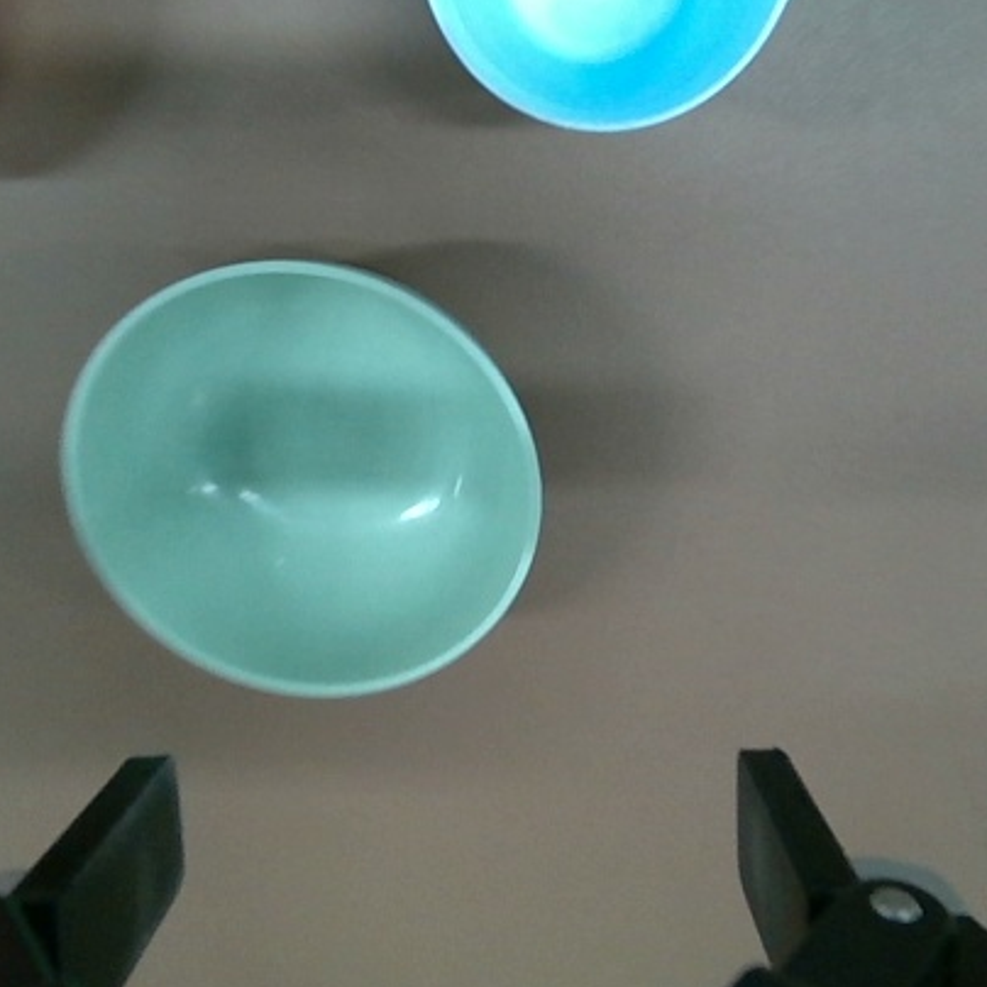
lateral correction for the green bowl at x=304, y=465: left: 6.3 cm
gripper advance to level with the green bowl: 16.5 cm
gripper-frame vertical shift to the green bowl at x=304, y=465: up: 2.5 cm
